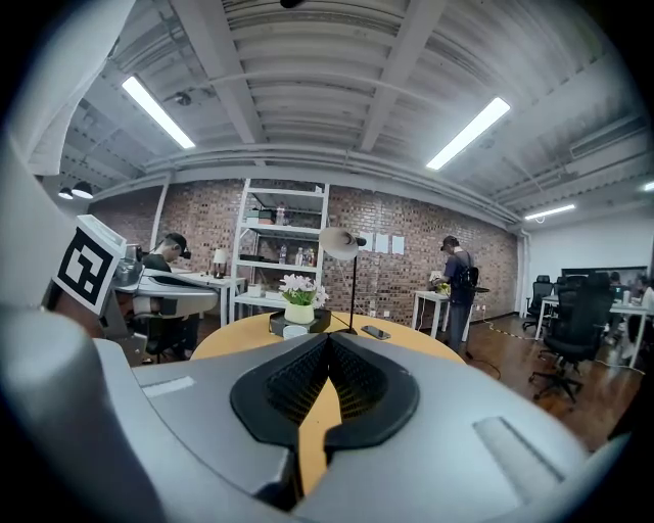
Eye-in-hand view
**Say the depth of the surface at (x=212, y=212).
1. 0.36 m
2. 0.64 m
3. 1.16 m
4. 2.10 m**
4. 2.10 m

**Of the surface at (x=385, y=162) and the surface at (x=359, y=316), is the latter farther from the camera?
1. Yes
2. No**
2. No

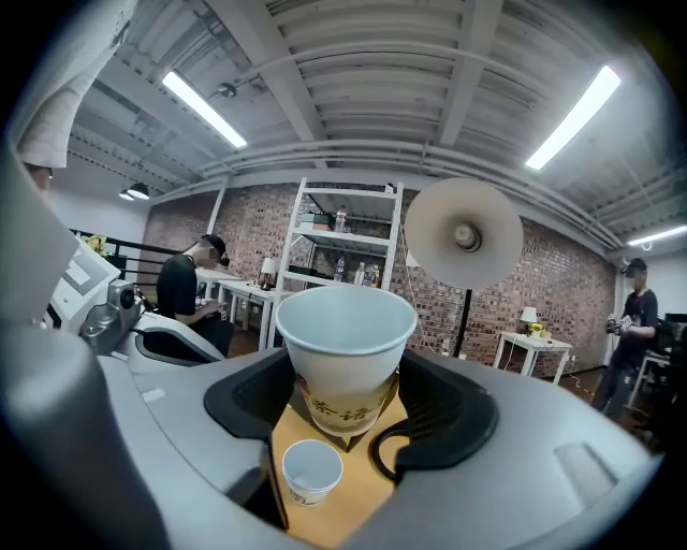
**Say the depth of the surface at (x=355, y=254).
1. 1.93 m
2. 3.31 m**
1. 1.93 m

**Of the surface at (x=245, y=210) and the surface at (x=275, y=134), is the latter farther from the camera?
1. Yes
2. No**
2. No

